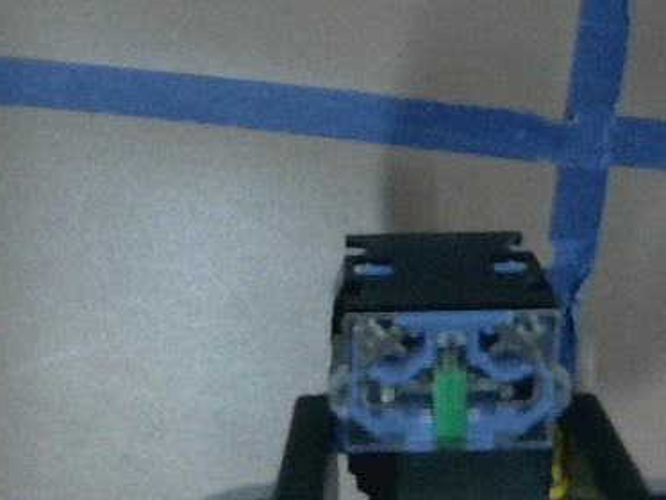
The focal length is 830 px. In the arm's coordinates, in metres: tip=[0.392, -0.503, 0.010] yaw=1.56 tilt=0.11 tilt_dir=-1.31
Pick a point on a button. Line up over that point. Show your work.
Button: pixel (447, 379)
Spot straight below the gripper: (445, 444)
Offset right in the picture ≈ 0.002 m
Offset up in the picture ≈ 0.023 m
Picture right, in the arm's axes = (cos(yaw), sin(yaw)) = (cos(1.56), sin(1.56)) = (0.011, 1.000)
Picture up, in the arm's axes = (-sin(yaw), cos(yaw)) = (-1.000, 0.011)
Move = offset right × picture right + offset up × picture up = 0.002 × (0.011, 1.000) + 0.023 × (-1.000, 0.011) = (-0.023, 0.002) m
Goal = tip + move = (0.392, -0.503) + (-0.023, 0.002) = (0.369, -0.501) m
Length of the move = √((-0.023)² + 0.002²) = 0.023 m
Lined up already (within 0.02 m)? 0.023 ≥ 0.02, so no
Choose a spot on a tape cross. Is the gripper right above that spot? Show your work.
Tape cross: pixel (590, 143)
Spot straight below the gripper: (445, 444)
Offset right in the picture ≈ 0.028 m
Offset up in the picture ≈ 0.057 m
Picture right, in the arm's axes = (cos(yaw), sin(yaw)) = (cos(1.56), sin(1.56)) = (0.011, 1.000)
Picture up, in the arm's axes = (-sin(yaw), cos(yaw)) = (-1.000, 0.011)
Move = offset right × picture right + offset up × picture up = 0.028 × (0.011, 1.000) + 0.057 × (-1.000, 0.011) = (-0.057, 0.029) m
Goal = tip + move = (0.392, -0.503) + (-0.057, 0.029) = (0.335, -0.474) m
Length of the move = √((-0.057)² + 0.029²) = 0.064 m
Lined up (within 0.02 m)? 0.064 ≥ 0.02, so no
